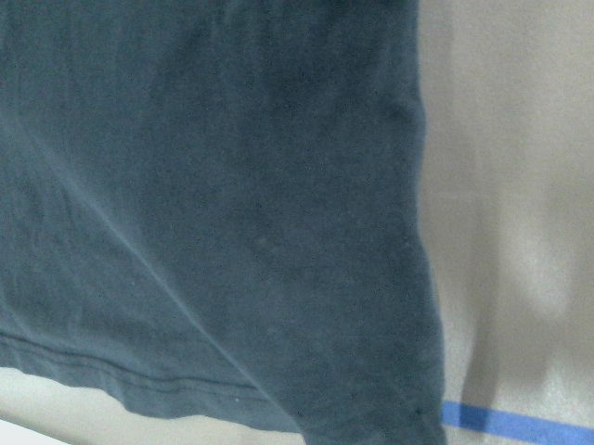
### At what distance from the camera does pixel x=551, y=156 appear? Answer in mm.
~119mm.

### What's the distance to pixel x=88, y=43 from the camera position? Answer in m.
~0.166m.

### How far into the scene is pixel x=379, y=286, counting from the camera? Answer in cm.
~14.3cm.

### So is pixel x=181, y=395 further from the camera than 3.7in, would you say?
Yes.

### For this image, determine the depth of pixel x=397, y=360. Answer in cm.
~14.5cm.

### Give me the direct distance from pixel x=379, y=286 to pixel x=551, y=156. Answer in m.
~0.064m.

